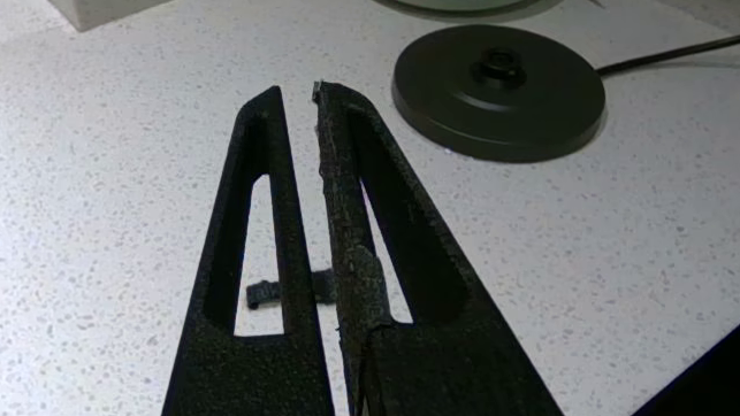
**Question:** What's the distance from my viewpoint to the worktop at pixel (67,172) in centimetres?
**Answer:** Around 45 centimeters.

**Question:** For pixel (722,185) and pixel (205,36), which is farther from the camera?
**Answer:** Pixel (205,36).

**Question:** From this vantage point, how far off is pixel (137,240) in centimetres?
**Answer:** Around 42 centimeters.

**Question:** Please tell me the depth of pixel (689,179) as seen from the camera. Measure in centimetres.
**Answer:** Around 48 centimeters.

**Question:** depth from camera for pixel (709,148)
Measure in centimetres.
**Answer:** Around 50 centimeters.

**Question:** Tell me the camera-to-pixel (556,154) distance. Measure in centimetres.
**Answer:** Around 49 centimeters.

